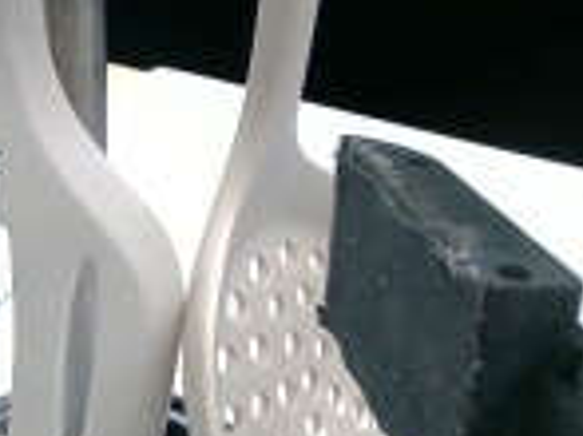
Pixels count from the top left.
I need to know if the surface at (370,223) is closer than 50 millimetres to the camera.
nope

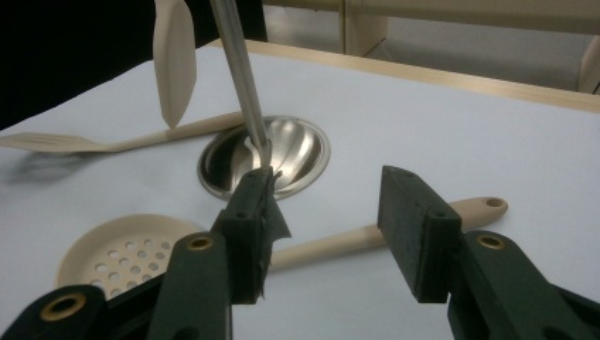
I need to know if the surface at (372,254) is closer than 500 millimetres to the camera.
yep

